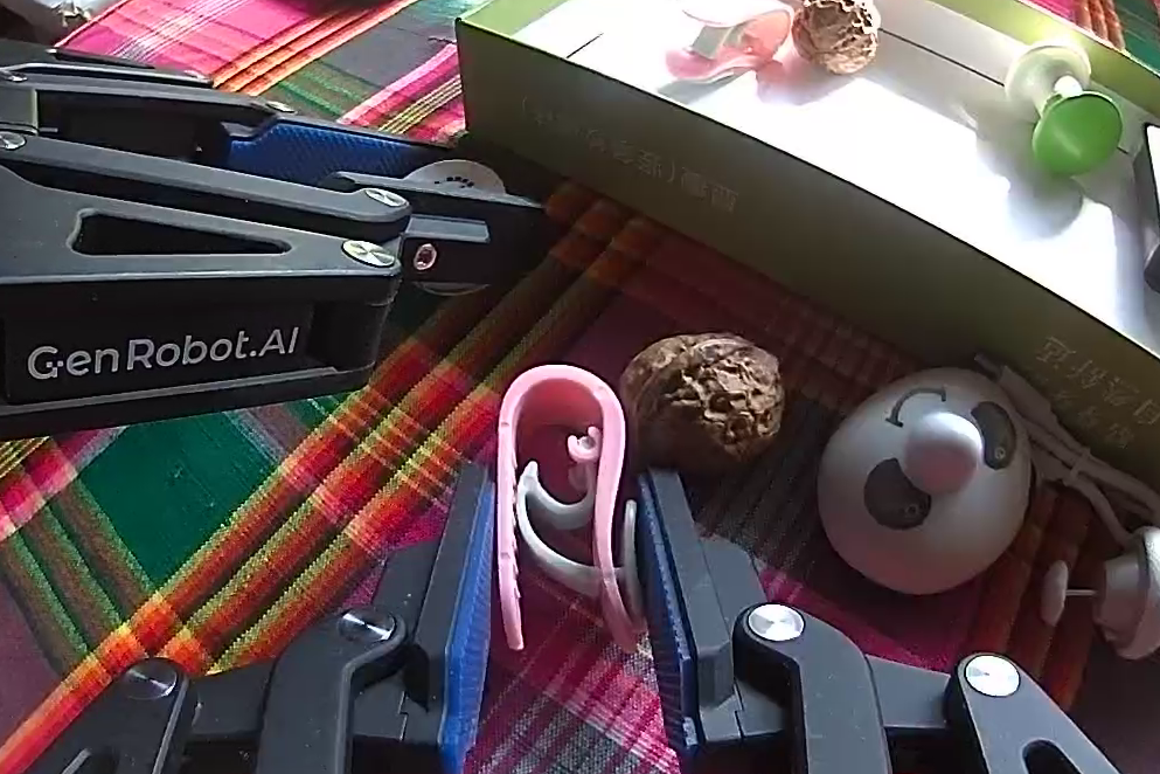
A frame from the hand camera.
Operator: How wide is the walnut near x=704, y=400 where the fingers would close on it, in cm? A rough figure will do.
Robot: about 3 cm
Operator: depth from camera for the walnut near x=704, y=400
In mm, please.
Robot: about 119 mm
